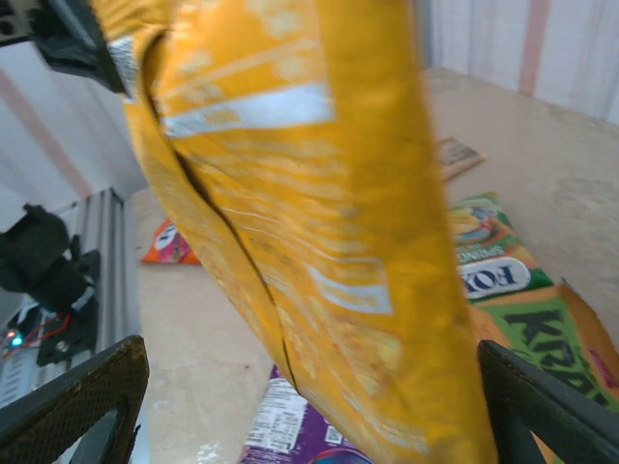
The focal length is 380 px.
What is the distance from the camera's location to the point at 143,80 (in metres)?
0.08

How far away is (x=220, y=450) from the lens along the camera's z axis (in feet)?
1.10

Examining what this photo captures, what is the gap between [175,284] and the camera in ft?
1.68

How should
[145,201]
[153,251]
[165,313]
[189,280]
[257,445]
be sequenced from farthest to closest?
1. [145,201]
2. [153,251]
3. [189,280]
4. [165,313]
5. [257,445]

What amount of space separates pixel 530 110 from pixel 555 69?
67mm

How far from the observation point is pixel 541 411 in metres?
0.07

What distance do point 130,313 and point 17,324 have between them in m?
0.18

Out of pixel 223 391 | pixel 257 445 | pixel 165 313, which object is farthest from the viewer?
pixel 165 313

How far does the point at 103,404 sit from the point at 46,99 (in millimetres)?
766

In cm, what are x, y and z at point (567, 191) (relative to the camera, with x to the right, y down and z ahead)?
(31.9, -4.6, 46.3)

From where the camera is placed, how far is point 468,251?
396 millimetres

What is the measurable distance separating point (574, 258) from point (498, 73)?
44.5cm

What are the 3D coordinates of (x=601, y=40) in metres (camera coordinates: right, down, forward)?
(0.397, -0.256, 0.511)

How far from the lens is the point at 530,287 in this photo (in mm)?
364

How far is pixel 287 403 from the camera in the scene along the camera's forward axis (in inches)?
12.65

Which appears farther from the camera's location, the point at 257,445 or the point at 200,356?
the point at 200,356

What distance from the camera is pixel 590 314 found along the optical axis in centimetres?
32.0

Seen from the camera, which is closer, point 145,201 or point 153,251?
point 153,251

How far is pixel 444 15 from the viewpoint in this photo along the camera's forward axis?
0.76m

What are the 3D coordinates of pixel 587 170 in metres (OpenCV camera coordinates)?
(0.358, -0.075, 0.482)

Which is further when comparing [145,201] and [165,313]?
[145,201]

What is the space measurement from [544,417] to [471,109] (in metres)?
0.69

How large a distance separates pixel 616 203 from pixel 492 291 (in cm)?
20.4
